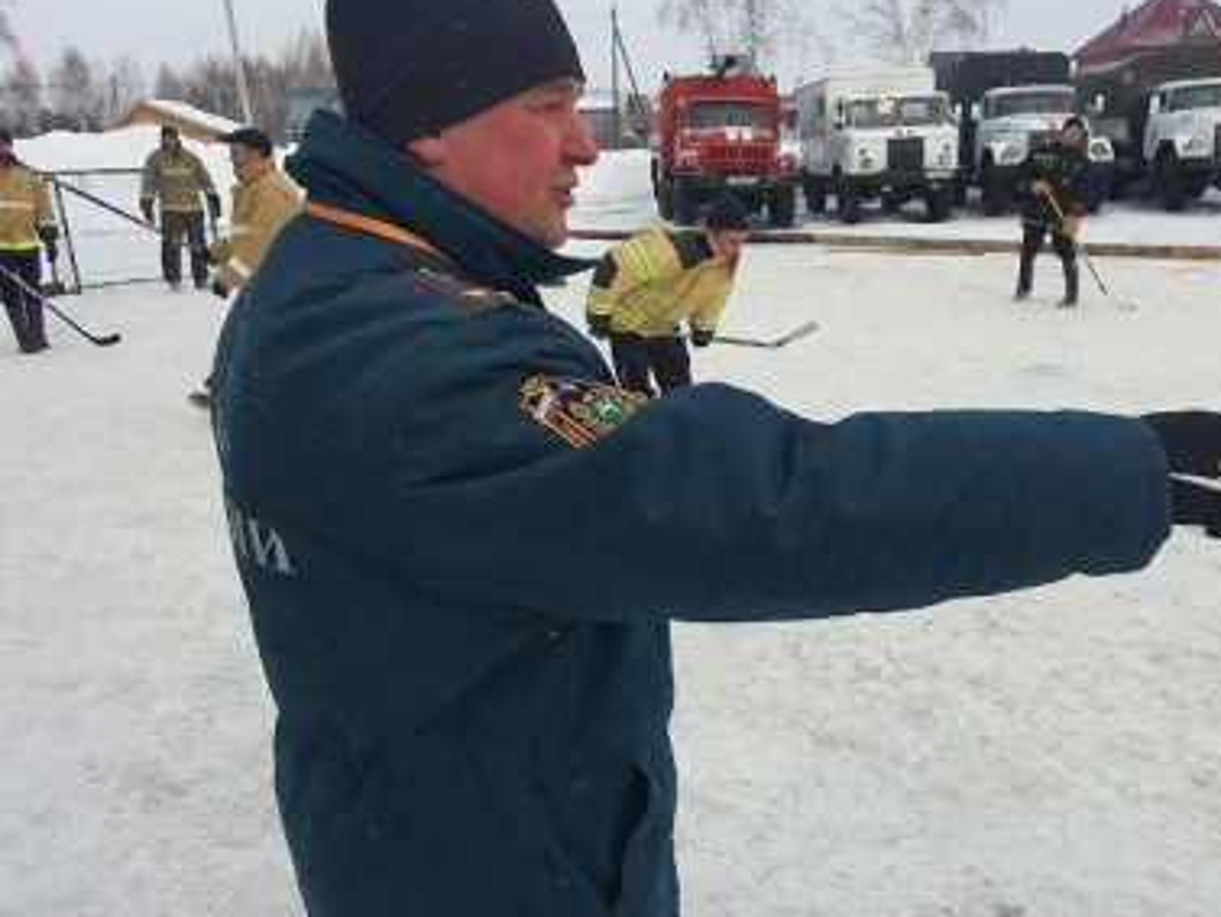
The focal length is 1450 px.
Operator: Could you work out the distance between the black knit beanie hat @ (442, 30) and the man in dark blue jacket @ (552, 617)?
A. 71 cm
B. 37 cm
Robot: A
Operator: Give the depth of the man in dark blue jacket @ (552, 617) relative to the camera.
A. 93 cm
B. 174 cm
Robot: B
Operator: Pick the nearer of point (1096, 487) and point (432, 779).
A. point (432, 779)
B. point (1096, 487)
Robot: B
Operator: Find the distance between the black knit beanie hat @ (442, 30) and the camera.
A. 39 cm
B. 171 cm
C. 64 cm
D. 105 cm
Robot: B
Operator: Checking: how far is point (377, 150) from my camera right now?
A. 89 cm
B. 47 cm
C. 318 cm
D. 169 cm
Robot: D
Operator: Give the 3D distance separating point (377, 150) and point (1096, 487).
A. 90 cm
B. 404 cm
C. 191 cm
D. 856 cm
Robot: A
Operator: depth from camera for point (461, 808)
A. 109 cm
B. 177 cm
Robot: B
